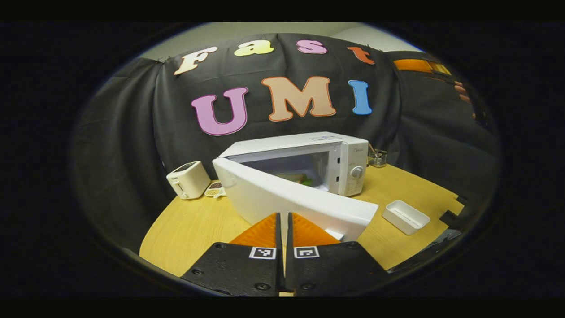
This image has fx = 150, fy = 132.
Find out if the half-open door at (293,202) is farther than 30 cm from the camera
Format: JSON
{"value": false}
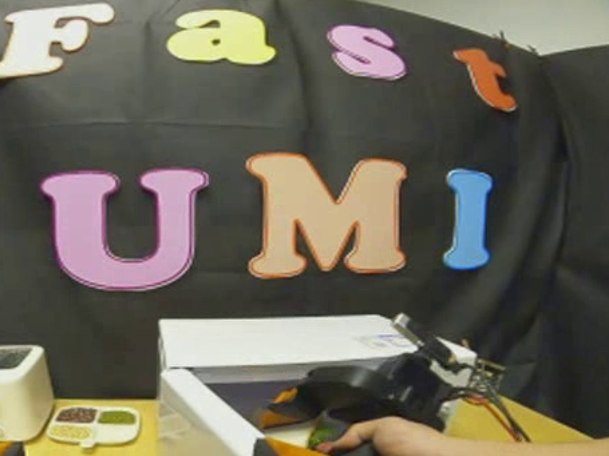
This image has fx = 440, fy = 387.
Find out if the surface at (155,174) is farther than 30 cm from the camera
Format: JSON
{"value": true}
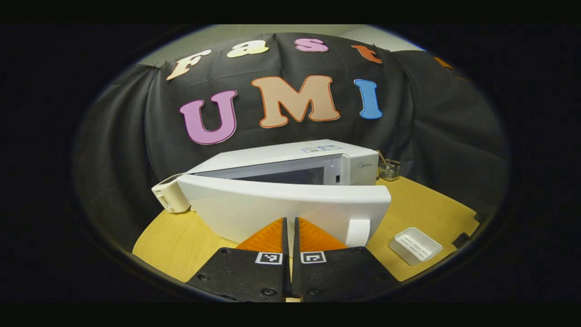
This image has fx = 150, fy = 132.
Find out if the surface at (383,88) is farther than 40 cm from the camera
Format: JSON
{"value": true}
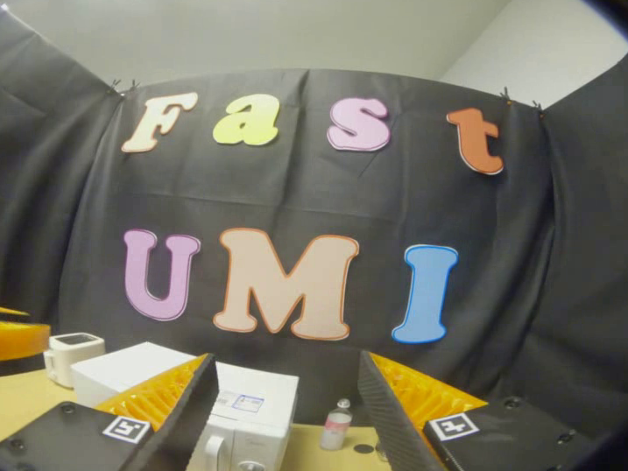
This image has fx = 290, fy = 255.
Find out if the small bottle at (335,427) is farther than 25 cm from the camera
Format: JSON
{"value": true}
